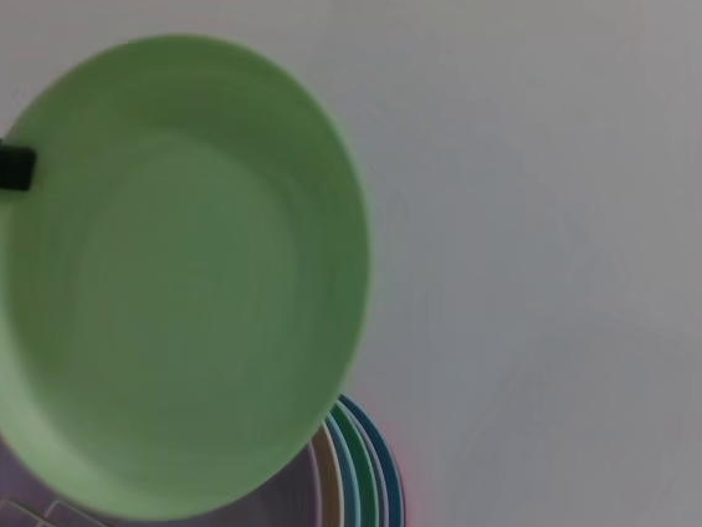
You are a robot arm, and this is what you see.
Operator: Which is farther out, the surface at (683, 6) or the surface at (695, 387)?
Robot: the surface at (683, 6)
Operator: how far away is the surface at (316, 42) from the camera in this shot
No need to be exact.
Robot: 685 millimetres
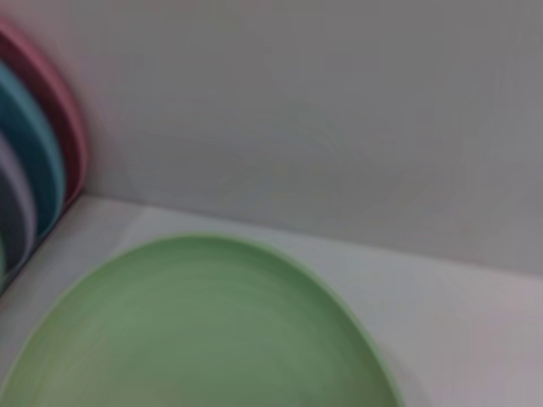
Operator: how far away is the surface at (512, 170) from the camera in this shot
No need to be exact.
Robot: 339 millimetres
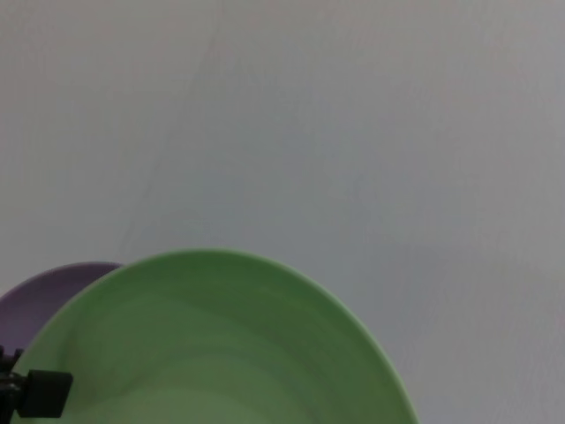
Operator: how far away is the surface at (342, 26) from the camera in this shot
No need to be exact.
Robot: 623 millimetres
